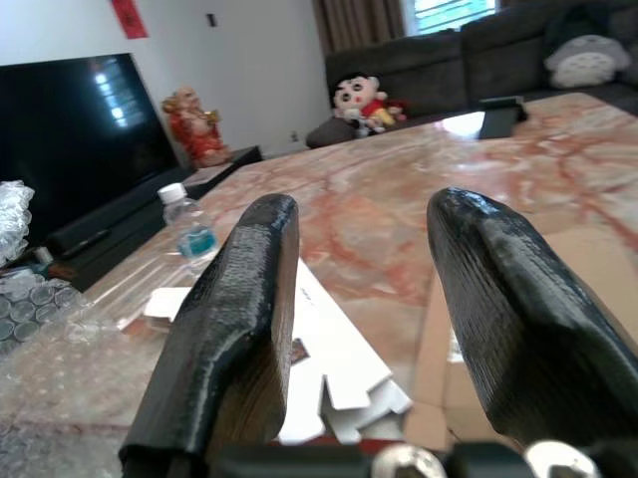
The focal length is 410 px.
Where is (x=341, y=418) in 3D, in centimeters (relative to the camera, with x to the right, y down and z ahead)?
(1.6, 12.8, 27.6)

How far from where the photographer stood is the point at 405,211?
56.4cm

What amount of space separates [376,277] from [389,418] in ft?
0.60

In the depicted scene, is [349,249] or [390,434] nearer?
[390,434]

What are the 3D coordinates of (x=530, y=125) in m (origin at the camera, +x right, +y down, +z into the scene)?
(0.400, -0.201, 0.752)

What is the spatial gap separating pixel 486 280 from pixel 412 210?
0.51 metres

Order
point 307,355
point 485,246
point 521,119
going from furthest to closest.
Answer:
point 521,119
point 307,355
point 485,246

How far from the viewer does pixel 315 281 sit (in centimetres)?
45.6

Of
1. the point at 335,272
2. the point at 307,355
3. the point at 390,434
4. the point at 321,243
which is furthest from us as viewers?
the point at 321,243

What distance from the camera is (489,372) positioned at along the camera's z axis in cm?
6.8

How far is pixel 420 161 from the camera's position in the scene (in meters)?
0.74

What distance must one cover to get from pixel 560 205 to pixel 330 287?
28.2cm

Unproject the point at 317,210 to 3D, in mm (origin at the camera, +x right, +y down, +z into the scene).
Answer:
(-1, -37, 668)

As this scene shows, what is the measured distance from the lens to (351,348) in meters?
0.33

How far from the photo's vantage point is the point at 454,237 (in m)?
0.08

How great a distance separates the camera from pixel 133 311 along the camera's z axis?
527 millimetres

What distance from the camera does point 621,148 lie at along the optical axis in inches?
21.72

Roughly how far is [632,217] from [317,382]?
0.36m

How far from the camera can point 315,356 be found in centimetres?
31.2

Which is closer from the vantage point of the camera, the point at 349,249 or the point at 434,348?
the point at 434,348

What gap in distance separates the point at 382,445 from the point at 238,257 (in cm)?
23.8

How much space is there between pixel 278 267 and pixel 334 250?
458mm

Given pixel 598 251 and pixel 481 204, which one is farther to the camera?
pixel 598 251
